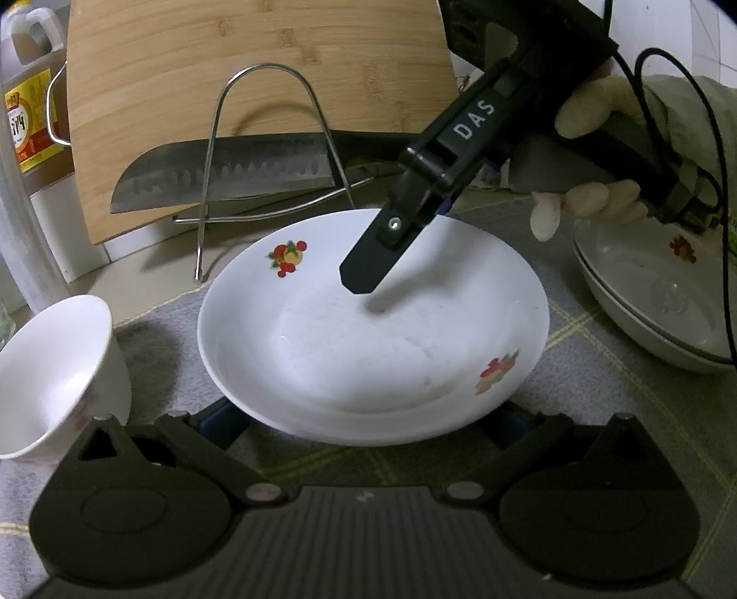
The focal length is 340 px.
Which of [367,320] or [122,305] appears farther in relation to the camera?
[122,305]

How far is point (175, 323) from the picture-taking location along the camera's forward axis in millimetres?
204

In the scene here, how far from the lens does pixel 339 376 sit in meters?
0.155

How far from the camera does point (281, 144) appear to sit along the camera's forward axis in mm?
227

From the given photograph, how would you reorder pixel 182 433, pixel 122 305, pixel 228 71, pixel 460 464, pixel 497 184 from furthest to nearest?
pixel 497 184 → pixel 122 305 → pixel 228 71 → pixel 460 464 → pixel 182 433

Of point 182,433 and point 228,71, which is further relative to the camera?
point 228,71

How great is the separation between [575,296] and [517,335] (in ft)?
0.329

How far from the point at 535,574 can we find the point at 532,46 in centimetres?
16.7

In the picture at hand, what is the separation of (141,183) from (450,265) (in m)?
0.219

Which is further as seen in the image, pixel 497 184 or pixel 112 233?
pixel 497 184

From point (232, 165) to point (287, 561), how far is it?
0.242 metres

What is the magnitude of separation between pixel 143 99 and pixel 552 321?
1.062ft

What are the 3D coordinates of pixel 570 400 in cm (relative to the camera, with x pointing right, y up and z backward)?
(10.2, -4.6, -14.5)

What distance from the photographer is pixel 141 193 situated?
199mm

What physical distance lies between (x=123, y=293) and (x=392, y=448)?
0.251 metres

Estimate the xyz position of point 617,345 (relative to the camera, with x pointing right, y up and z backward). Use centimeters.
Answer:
(15.5, -2.4, -16.8)

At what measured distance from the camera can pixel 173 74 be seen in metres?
0.183

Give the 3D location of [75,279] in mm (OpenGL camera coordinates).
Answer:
(-311, 30, -269)

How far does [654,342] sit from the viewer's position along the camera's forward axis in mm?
137

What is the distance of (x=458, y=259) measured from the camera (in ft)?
0.642

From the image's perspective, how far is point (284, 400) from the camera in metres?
0.137

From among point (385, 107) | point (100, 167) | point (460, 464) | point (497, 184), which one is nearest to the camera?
point (460, 464)

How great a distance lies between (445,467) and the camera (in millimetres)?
127
